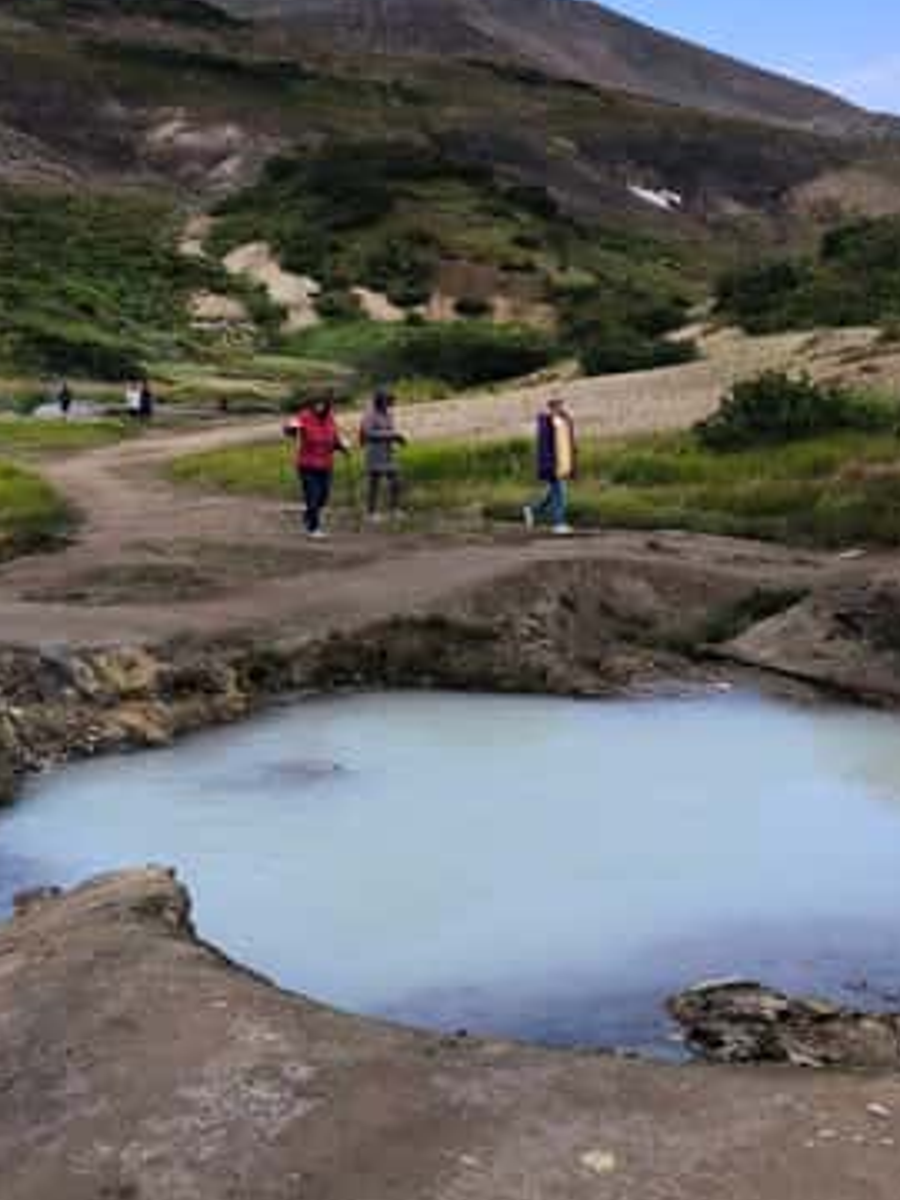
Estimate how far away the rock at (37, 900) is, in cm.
790.2
